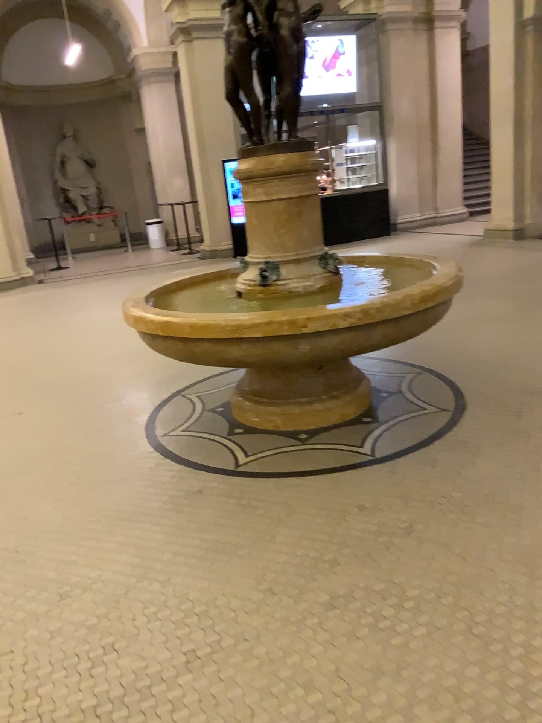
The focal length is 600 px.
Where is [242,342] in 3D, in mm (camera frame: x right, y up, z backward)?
(-123, 54, -2734)

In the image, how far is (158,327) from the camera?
293 cm

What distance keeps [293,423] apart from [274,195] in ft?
4.11

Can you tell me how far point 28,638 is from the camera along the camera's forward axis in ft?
6.55

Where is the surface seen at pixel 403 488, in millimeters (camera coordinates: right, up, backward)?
(593, -598, -2652)

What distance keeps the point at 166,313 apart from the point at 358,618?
1.82 m

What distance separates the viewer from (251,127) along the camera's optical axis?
3.33 metres

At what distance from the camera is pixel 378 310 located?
9.04 ft

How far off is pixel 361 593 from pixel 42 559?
130 centimetres

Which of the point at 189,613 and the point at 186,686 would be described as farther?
the point at 189,613

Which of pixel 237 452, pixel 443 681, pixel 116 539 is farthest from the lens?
pixel 237 452

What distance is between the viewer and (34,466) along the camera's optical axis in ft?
10.9

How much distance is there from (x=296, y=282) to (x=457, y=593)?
6.11ft

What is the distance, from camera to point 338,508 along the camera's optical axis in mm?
2559

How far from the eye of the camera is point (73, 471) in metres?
3.19

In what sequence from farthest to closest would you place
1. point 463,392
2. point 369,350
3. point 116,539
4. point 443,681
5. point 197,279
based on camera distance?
point 197,279 > point 463,392 > point 369,350 > point 116,539 > point 443,681

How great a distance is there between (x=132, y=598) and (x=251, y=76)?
2.57 m

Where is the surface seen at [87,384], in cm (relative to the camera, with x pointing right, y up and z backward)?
(-140, -23, -461)

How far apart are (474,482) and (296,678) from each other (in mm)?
1285

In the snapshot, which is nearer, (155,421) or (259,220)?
(259,220)

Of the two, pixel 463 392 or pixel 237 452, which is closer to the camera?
pixel 237 452

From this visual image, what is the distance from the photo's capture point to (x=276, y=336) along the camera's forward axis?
106 inches

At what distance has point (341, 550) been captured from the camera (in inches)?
89.4
